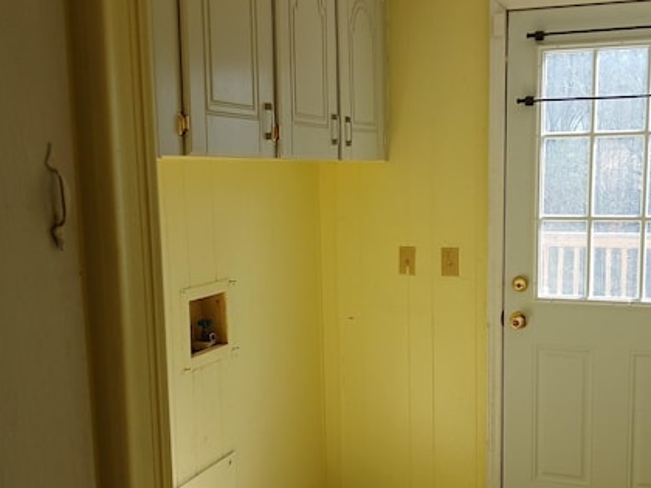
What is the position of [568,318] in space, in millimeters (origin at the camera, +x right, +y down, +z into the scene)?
(936, 286, 2978)

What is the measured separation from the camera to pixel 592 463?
118 inches

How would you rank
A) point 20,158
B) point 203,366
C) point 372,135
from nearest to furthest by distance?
point 20,158, point 203,366, point 372,135

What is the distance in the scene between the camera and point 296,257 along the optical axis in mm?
3164

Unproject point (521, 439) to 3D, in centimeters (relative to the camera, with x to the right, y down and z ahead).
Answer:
(79, 79, 310)

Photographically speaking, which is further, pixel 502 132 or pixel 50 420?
pixel 502 132

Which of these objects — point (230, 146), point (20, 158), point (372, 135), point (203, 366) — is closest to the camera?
point (20, 158)

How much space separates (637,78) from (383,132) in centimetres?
97

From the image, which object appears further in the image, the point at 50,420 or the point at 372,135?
the point at 372,135

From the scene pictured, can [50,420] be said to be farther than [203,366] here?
No

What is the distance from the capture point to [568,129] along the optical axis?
292 centimetres

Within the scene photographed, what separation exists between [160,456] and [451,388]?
2452mm

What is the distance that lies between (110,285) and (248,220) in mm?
2005

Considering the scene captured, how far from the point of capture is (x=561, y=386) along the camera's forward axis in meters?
3.02

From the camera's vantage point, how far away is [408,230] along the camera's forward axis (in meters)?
3.20

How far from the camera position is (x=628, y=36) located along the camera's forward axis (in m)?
2.80

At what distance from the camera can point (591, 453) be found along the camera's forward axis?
9.83ft

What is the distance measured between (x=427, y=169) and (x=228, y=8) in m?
1.30

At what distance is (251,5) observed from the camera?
85.9 inches

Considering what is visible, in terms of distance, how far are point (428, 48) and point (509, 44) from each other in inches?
12.5

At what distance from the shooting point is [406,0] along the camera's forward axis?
3113 mm

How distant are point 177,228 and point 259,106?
472mm

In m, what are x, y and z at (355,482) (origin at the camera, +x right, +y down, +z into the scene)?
(0.13, 1.04, 3.41)
